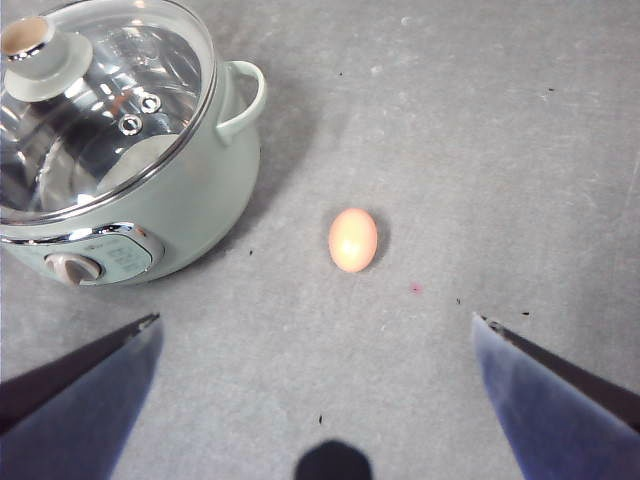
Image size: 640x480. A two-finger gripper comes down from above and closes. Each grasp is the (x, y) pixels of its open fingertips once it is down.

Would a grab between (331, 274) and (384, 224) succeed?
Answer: Yes

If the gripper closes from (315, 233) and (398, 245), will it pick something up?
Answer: Yes

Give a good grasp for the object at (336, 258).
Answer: [[320, 247], [389, 245]]

